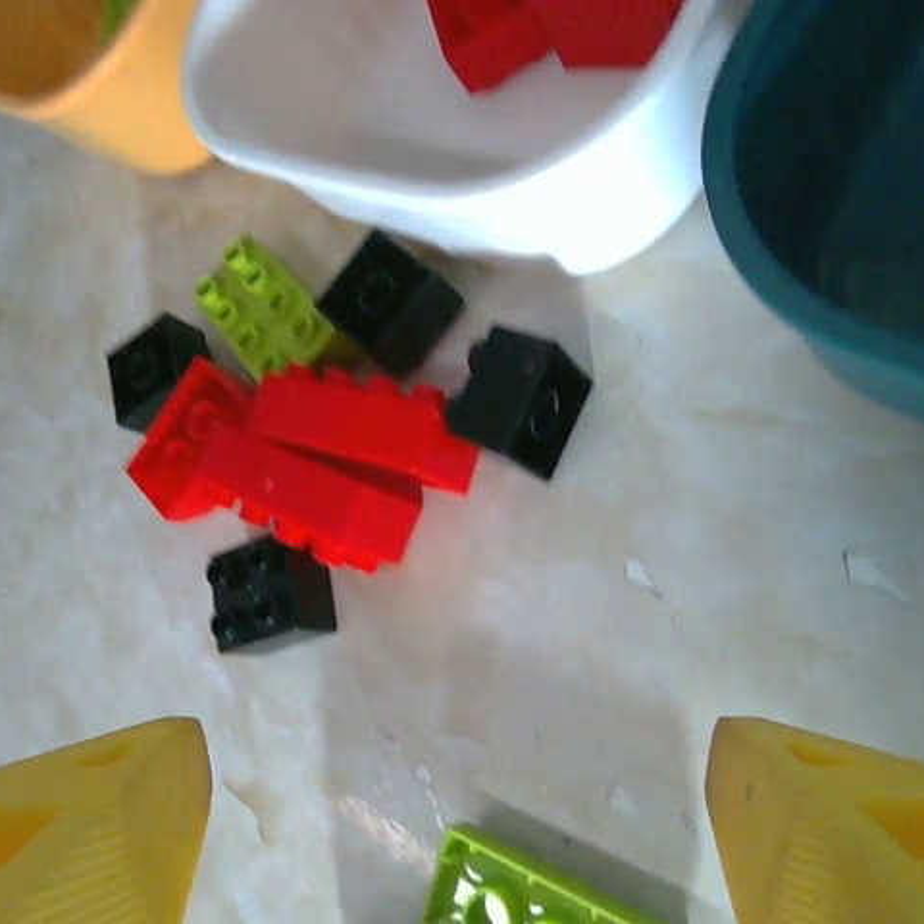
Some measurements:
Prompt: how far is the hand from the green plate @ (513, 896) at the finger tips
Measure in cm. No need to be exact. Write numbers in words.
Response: eleven centimetres

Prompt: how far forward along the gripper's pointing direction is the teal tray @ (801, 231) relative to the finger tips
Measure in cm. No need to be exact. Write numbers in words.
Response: twelve centimetres

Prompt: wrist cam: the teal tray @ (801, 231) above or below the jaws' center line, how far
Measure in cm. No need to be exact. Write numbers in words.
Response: up by five centimetres

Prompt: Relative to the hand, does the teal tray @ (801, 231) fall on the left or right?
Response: right

